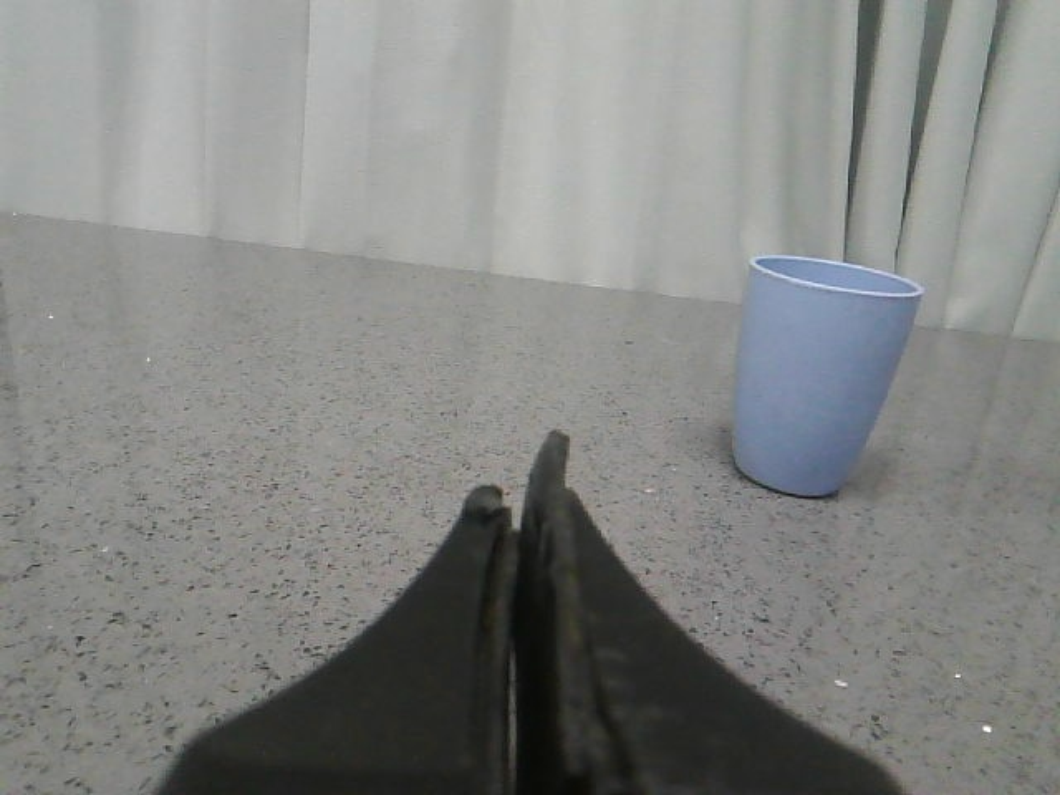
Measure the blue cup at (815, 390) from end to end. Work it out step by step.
Actual span ≈ 12.2 cm
Edges: (796, 496), (839, 261)
Span in the image = √((839 − 796)² + (496 − 261)²) = 239 px
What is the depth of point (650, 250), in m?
0.790
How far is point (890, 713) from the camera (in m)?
0.255
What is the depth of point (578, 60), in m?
0.732
